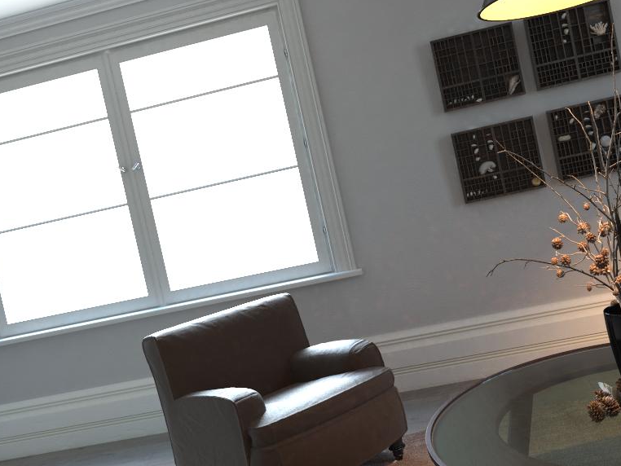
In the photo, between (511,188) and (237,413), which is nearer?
(237,413)

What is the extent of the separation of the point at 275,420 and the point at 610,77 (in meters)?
2.70

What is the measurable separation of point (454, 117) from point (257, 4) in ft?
4.45

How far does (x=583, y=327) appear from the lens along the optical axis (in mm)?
4102

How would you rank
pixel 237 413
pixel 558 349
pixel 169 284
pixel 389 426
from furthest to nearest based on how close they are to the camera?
pixel 169 284 > pixel 558 349 > pixel 389 426 > pixel 237 413

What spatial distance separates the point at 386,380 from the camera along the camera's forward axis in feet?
10.4

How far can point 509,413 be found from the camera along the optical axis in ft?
7.19

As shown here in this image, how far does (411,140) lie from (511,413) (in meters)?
2.32

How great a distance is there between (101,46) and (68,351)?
1948 millimetres

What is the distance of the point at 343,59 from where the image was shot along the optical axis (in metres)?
4.26

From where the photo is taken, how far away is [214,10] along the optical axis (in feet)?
14.3

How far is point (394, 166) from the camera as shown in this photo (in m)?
4.26

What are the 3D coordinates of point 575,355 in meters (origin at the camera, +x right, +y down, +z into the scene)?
(0.97, 0.45, 2.61)

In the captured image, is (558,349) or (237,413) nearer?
(237,413)

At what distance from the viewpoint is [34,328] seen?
190 inches

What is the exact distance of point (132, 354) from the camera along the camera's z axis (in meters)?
4.67

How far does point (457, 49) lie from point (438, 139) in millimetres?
529

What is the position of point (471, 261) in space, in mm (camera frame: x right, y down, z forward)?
(949, 171, 4227)

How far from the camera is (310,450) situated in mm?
2844

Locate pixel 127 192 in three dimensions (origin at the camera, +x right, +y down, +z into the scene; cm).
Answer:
(-115, -26, 462)

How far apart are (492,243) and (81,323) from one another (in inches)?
104

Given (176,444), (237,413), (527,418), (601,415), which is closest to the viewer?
(601,415)

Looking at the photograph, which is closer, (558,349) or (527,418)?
(527,418)
